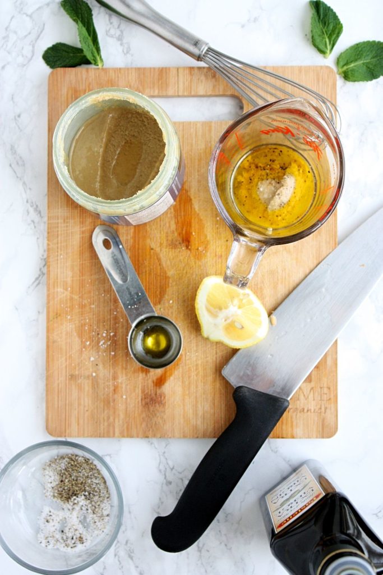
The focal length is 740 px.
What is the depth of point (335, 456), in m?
0.54
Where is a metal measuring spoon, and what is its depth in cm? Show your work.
Position in the image: (137, 305)
Edges: (97, 225), (165, 365)
Apparent size = sqrt((165 - 97)**2 + (365 - 225)**2) = 156 px
Physical size ~ 10.8 cm
Distance = focal length * physical size / apparent size = 740 * 10.8 / 156 = 51.2 cm
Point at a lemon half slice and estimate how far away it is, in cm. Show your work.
Position in the image: (230, 313)
Edges: (198, 288), (262, 338)
Apparent size = sqrt((262 - 198)**2 + (338 - 288)**2) = 81 px
Physical size ~ 5.5 cm
Distance = focal length * physical size / apparent size = 740 * 5.5 / 81 = 50.2 cm
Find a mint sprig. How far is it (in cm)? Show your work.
Position in the image: (64, 55)
Edges: (42, 54), (87, 58)
Apparent size = sqrt((87 - 42)**2 + (58 - 54)**2) = 45 px
Physical size ~ 3.2 cm
Distance = focal length * physical size / apparent size = 740 * 3.2 / 45 = 52.6 cm
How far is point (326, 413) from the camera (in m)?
0.52
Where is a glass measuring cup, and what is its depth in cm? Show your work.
Position in the image: (300, 142)
Edges: (232, 284), (307, 101)
Apparent size = sqrt((307 - 232)**2 + (284 - 101)**2) = 198 px
Physical size ~ 12.6 cm
Distance = focal length * physical size / apparent size = 740 * 12.6 / 198 = 47.1 cm
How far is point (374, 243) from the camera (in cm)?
50.8
